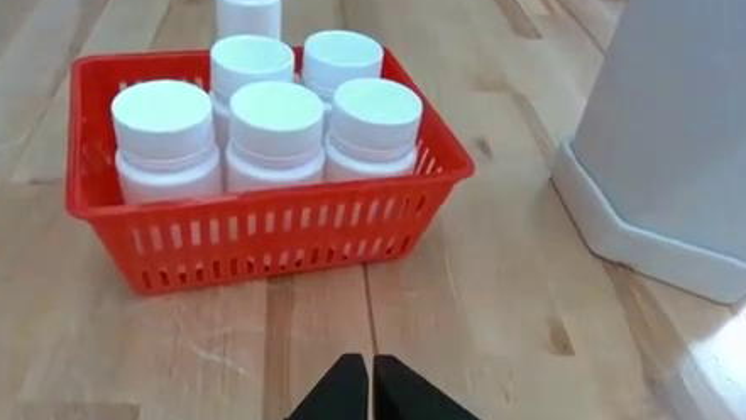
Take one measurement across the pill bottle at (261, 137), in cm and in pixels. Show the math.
Actual span ~ 3.4 cm
Endpoints: (230, 137), (320, 137)
Apparent span = 320 - 230 = 90 px
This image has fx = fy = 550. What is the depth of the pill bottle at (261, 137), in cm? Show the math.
Distance = focal length * actual span / apparent span = 550 * 3.4 / 90 = 20.8 cm
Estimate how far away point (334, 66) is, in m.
0.235
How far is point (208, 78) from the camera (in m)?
0.265
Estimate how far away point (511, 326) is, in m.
0.244
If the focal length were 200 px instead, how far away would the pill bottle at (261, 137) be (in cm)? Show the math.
Distance = focal length * actual span / apparent span = 200 * 3.4 / 90 = 7.6 cm
